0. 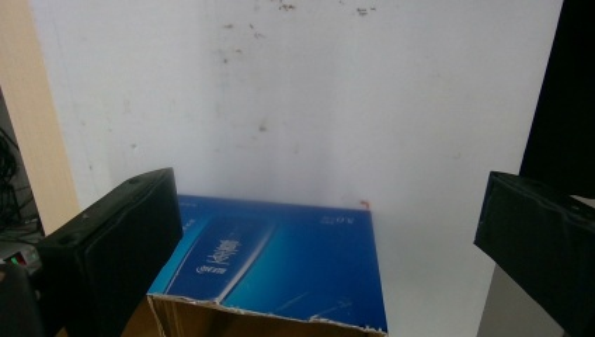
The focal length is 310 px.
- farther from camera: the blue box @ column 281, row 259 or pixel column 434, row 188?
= pixel column 434, row 188
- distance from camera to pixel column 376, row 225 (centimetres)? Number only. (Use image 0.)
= 33.6
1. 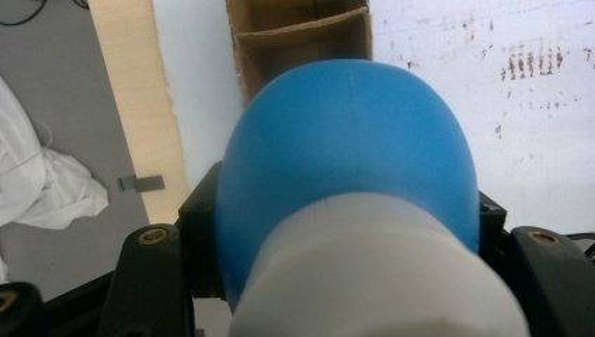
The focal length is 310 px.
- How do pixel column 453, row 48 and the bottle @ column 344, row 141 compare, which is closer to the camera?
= bottle @ column 344, row 141
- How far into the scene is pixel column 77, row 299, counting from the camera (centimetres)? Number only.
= 7.6
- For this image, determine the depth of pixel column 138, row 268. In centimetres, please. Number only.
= 7.2
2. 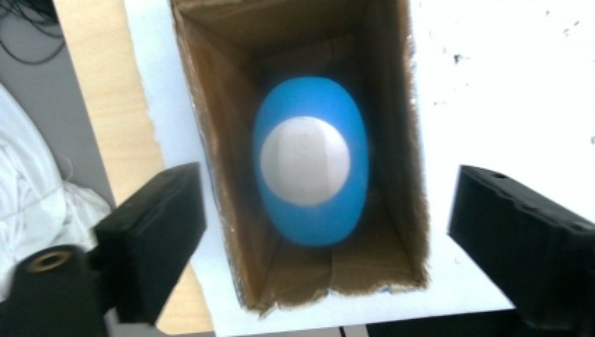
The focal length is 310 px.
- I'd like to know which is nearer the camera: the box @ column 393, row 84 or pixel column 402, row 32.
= pixel column 402, row 32
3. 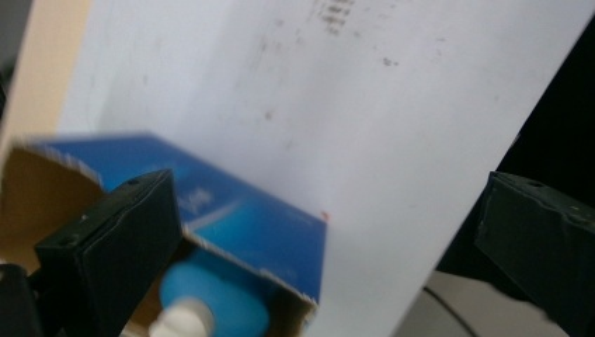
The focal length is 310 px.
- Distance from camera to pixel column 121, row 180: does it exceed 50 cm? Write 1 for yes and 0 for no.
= 0
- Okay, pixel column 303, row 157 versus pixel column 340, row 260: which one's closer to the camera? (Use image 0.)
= pixel column 340, row 260
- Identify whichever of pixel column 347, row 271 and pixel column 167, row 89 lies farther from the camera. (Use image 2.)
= pixel column 167, row 89
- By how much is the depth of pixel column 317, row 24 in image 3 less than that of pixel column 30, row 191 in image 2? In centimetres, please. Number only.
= 67.2
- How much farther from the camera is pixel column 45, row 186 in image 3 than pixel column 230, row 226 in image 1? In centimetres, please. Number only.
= 17.6
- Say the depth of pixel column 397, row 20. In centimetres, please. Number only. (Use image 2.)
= 12.6
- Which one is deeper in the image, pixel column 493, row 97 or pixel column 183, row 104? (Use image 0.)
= pixel column 183, row 104
